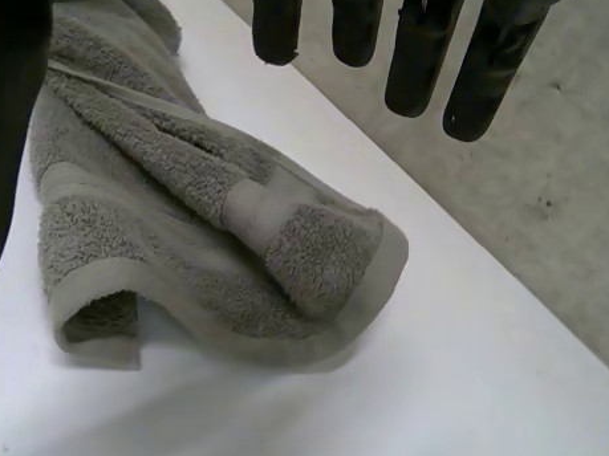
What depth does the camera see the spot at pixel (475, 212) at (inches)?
approx. 23.7 in
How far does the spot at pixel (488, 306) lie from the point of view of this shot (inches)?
approx. 19.4 in
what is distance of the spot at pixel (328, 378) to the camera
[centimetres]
approx. 31.6 cm
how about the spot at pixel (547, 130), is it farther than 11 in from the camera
yes
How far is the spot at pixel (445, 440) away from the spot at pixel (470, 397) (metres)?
approx. 0.055 m
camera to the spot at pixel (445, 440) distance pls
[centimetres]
approx. 32.2 cm
